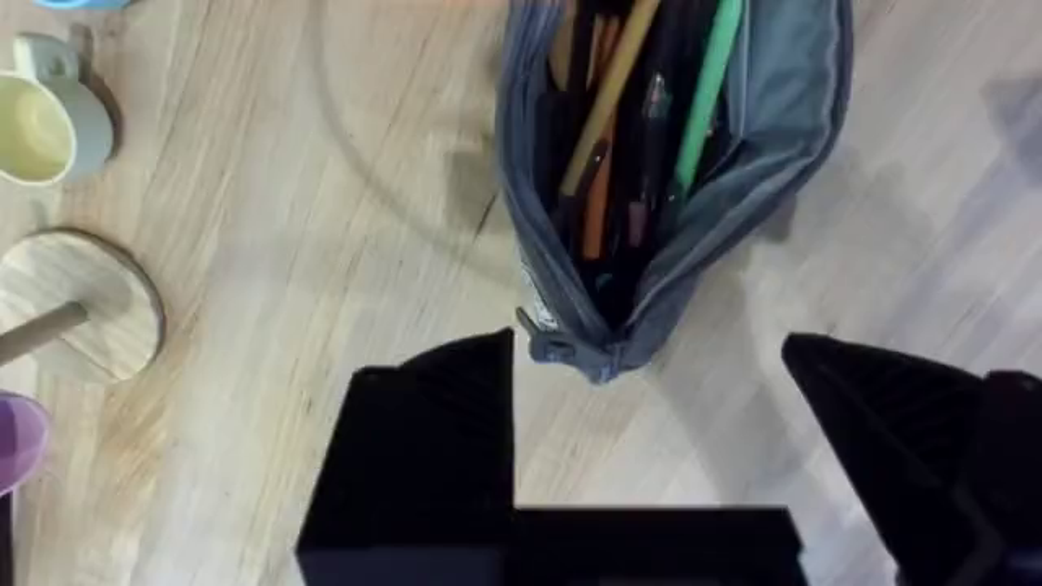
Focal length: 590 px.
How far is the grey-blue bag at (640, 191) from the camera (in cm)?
23.5
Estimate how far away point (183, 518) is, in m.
0.431
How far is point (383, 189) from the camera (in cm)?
33.2
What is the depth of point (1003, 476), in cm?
13.4
